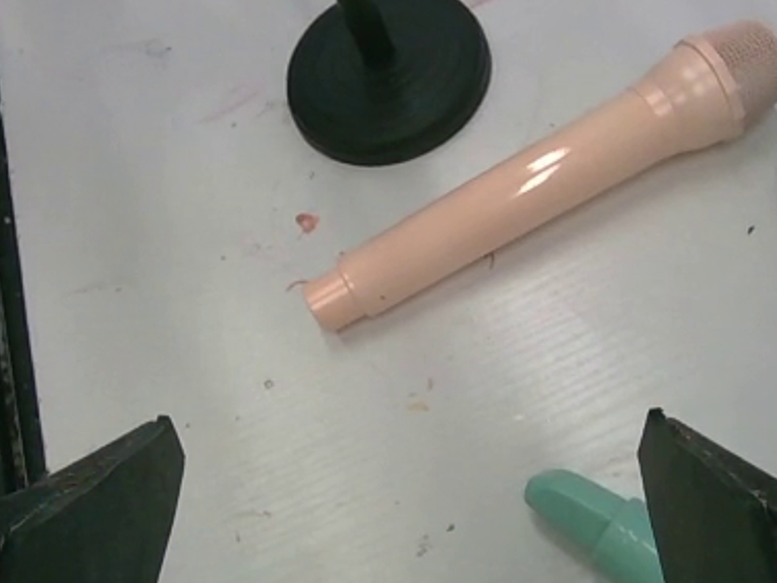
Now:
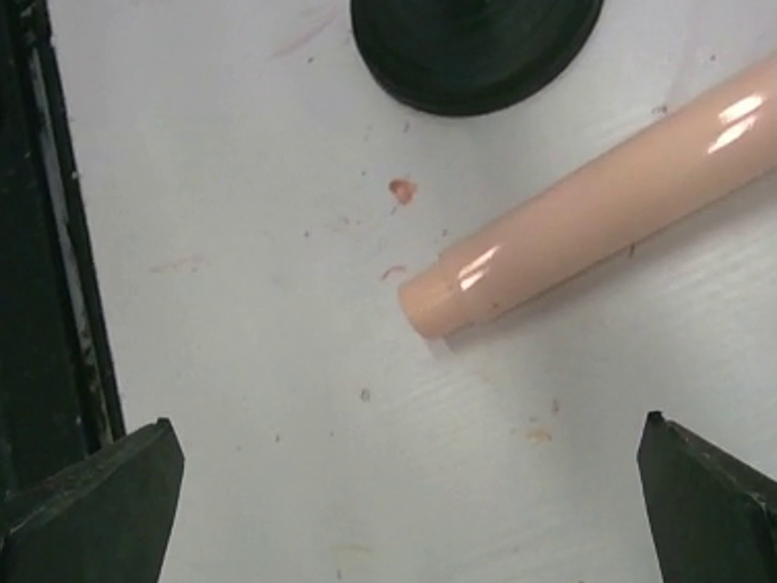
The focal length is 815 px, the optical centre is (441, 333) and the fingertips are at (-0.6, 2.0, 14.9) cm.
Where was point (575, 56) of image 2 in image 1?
[466, 122]
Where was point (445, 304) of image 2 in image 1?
[342, 299]
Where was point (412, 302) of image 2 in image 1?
[314, 297]
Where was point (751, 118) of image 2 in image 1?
[576, 154]
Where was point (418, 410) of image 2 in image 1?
[314, 393]
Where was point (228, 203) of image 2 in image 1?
[152, 236]
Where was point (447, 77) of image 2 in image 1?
[362, 133]
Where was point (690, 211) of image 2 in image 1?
[536, 226]
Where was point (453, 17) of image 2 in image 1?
[370, 89]
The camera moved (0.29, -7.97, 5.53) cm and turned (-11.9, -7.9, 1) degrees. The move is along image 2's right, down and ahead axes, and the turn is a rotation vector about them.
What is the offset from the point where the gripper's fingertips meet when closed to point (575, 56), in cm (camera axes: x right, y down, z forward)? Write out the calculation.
Match in image 1: (466, 122)
Lens distortion: small
Corrected for the turn = (466, 122) rotated by (11.9, 7.9, -1) degrees = (581, -78)
Disparity in y = -78 - 56 = -134 px
Pixels from centre = -78 - 333 = -411 px
Depth = (focal length · move down - pixels from centre · move ahead) / disparity = (815 · (-7.97) - (-411) · 5.53) / (-134) = (-6495.55 - (-2272.83)) / (-134) = -4222.72 / (-134) = 31.5 cm
Right of the camera = (x - centre x) · depth / focal length = (575 - 441) · 31.5 / 815 = 5.2 cm
Down from the camera = (y - centre y) · depth / focal length = (56 - 333) · 31.5 / 815 = -10.7 cm
From the fingertips = (right, down, depth) - fingertips = (5.2, -10.7, 31.5) - (-0.6, 2.0, 14.9) = (5.8, -12.7, 16.6) cm
Between the fingers? no
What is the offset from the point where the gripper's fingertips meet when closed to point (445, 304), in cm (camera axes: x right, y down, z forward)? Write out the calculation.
Match in image 1: (342, 299)
Lens distortion: small
Corrected for the turn = (342, 299) rotated by (11.9, 7.9, -1) degrees = (452, 127)
Disparity in y = 127 - 304 = -177 px
Pixels from centre = 127 - 333 = -206 px
Depth = (focal length · move down - pixels from centre · move ahead) / disparity = (815 · (-7.97) - (-206) · 5.53) / (-177) = (-6495.55 - (-1139.18)) / (-177) = -5356.37 / (-177) = 30.3 cm
Right of the camera = (x - centre x) · depth / focal length = (445 - 441) · 30.3 / 815 = 0.1 cm
Down from the camera = (y - centre y) · depth / focal length = (304 - 333) · 30.3 / 815 = -1.1 cm
From the fingertips = (right, down, depth) - fingertips = (0.1, -1.1, 30.3) - (-0.6, 2.0, 14.9) = (0.7, -3.1, 15.4) cm
Between the fingers? no
